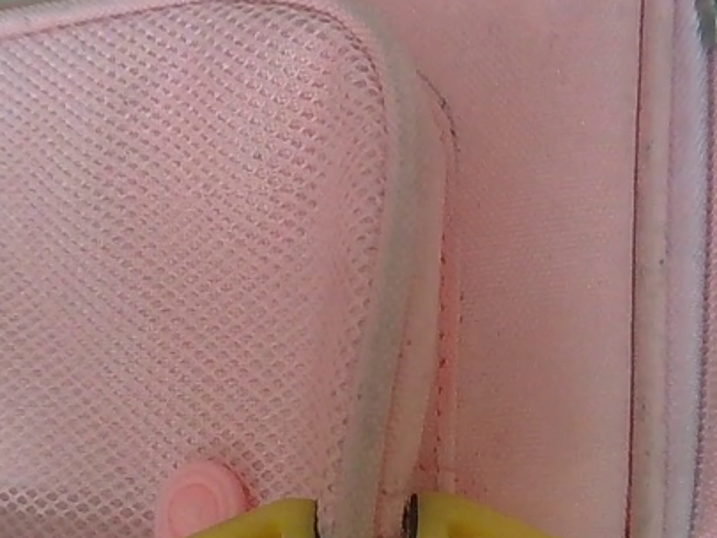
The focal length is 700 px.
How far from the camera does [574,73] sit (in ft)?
0.338

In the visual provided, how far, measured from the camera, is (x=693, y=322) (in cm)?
10.1

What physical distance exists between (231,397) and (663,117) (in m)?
0.074

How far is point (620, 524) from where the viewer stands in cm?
10.2

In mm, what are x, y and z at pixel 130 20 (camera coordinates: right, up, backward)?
(-36, 40, -111)

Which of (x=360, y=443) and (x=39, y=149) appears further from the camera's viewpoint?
(x=39, y=149)

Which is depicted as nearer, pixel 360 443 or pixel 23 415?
pixel 360 443

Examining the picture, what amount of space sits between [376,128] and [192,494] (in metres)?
0.060

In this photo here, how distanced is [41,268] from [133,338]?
0.068 feet

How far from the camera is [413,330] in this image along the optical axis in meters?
0.091

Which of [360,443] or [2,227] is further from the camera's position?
[2,227]

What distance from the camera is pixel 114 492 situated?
10.9 cm

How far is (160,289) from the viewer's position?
0.355 feet

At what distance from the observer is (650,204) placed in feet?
0.329

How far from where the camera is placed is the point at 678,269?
101 mm

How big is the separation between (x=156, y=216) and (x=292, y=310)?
0.027 meters

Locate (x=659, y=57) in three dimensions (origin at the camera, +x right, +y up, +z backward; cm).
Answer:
(4.2, 3.0, -10.0)

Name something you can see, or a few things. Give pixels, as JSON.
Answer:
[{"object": "mesh pocket", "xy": [77, 257]}]
